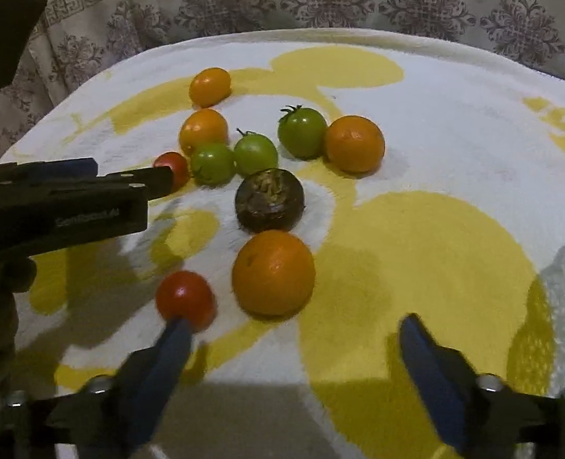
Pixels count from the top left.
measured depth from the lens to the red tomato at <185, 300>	139 millimeters
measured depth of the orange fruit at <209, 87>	272 millimeters
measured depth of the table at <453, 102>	245 millimeters
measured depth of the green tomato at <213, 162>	203 millimeters
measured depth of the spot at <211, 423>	120 millimeters
